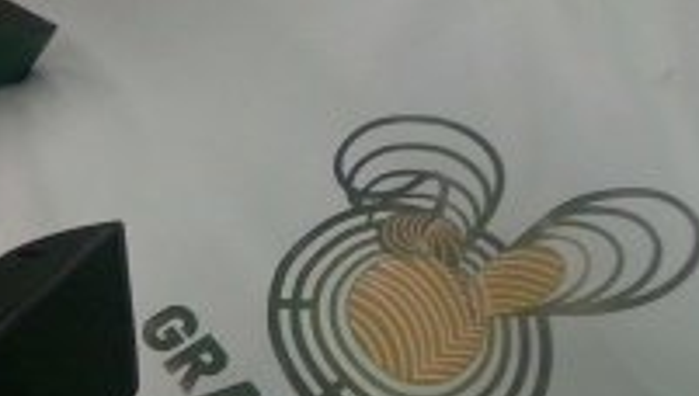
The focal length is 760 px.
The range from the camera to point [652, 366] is 12.0 centimeters.
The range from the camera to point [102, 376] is 8.1 centimeters.
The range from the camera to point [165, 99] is 16.5 centimeters.
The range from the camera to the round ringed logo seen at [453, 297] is 13.2 centimeters.
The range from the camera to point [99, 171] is 15.7 centimeters.
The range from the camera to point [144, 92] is 16.7 centimeters.
